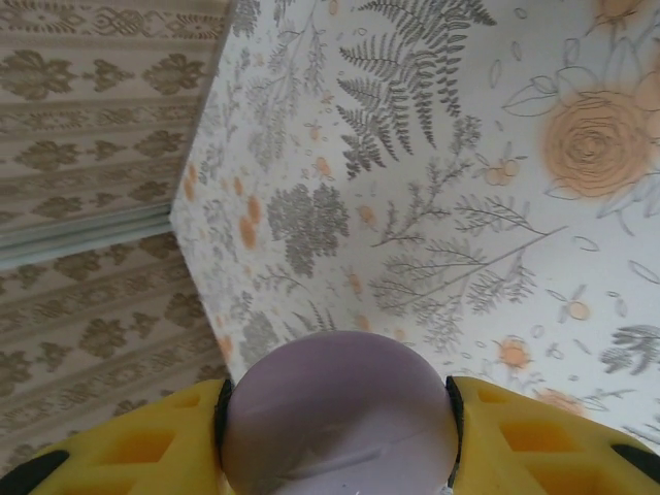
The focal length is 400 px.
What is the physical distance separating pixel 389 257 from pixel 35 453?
24.4cm

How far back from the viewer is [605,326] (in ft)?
0.604

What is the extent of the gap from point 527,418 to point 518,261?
6.11 inches

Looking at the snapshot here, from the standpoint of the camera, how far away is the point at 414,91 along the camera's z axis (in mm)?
235

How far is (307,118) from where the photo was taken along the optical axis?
1.053 ft

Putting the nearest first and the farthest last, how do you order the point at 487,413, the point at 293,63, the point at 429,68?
the point at 487,413
the point at 429,68
the point at 293,63

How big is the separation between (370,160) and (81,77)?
1.104 feet

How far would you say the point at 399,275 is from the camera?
0.285m

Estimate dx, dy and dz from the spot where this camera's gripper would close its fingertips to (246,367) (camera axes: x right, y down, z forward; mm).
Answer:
(-128, 142, 500)

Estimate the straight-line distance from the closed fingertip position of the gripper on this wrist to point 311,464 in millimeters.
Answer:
20

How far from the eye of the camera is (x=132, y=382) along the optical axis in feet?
2.157

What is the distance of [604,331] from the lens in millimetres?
185

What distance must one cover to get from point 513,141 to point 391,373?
15.9 centimetres

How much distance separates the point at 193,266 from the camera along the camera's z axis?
67.8 cm

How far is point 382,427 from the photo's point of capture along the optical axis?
7.5 centimetres

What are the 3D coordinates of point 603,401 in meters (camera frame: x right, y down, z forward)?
(0.132, 0.075, 0.194)

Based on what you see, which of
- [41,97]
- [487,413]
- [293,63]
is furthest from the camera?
[41,97]

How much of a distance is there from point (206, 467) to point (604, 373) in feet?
0.627

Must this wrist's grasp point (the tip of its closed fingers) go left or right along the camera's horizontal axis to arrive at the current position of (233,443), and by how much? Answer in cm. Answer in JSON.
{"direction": "left", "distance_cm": 2.0}

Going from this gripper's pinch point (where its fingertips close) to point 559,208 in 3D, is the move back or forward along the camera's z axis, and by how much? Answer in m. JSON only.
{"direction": "forward", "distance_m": 0.094}

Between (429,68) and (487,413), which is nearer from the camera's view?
(487,413)

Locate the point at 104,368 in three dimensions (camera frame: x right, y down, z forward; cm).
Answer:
(-37.0, 19.7, 64.7)

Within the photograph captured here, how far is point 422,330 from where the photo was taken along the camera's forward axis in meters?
0.281

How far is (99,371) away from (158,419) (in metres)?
0.686

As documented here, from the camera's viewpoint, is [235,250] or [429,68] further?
[235,250]

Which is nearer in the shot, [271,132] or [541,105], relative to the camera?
[541,105]

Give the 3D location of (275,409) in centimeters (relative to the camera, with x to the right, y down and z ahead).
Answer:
(-1.1, 3.1, 7.6)
